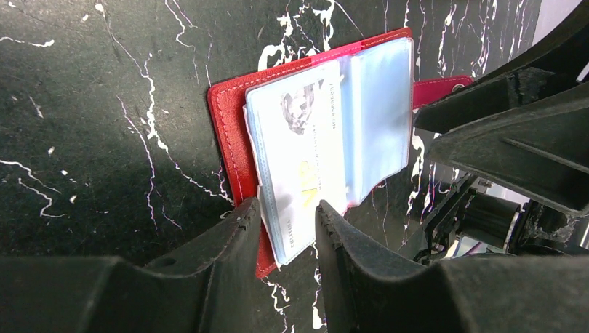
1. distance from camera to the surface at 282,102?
0.140 m.
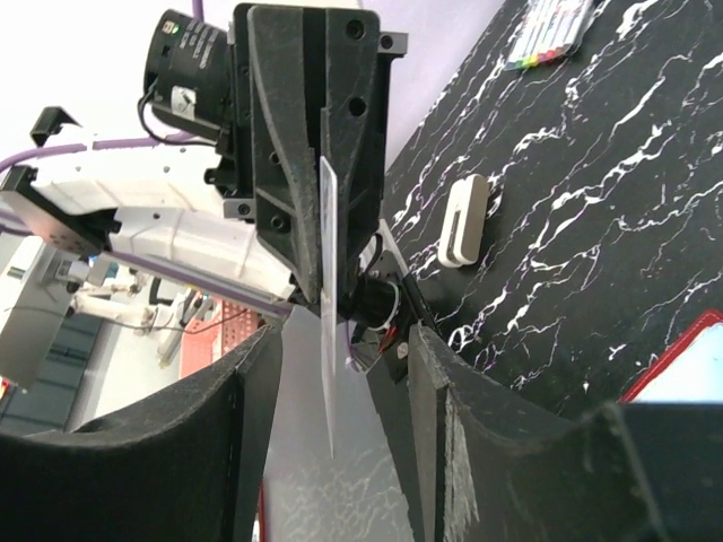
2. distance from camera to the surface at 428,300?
0.575 m.
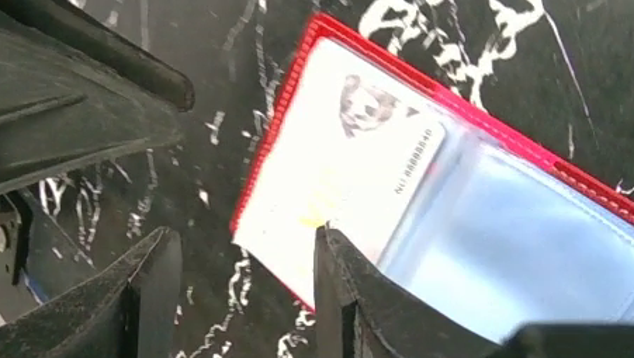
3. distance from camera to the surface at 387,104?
0.206 m.
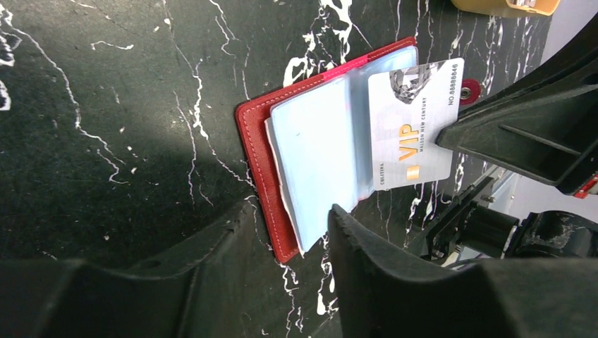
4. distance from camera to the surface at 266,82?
0.152 m.
